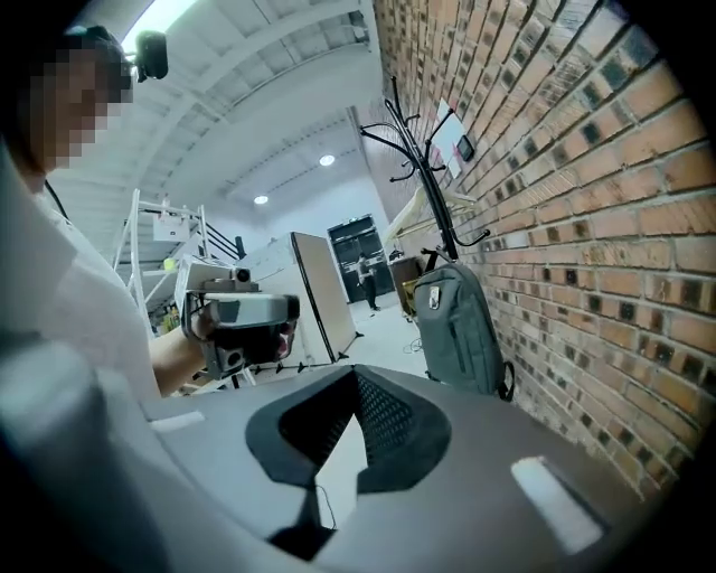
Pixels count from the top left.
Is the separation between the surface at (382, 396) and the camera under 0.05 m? No.
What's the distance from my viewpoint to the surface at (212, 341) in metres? 0.15 m.
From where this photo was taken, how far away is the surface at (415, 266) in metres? 2.52 m.
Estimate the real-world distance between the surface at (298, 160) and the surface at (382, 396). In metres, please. 7.00 m.
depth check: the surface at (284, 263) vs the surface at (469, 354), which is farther The surface at (284, 263).
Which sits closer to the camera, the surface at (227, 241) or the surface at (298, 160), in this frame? The surface at (227, 241).
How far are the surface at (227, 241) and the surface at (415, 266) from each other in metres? 4.98 m.
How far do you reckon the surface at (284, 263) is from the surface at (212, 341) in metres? 2.09 m.
